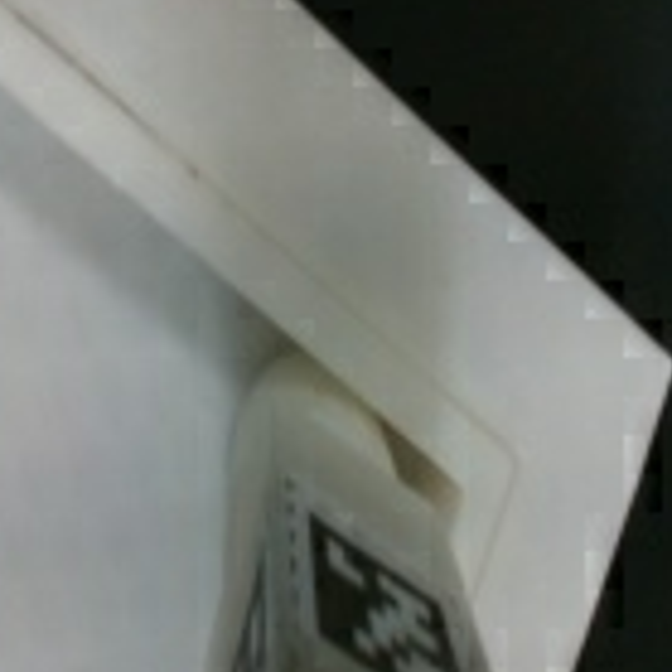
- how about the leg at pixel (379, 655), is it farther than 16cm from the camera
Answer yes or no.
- No.
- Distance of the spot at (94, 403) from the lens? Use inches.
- Approx. 5.9in.
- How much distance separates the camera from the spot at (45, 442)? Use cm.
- Approx. 14.9cm.
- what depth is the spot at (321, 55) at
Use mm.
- Approx. 120mm.
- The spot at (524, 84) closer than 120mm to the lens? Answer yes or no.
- No.
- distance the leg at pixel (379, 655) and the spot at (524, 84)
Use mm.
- Approx. 89mm.
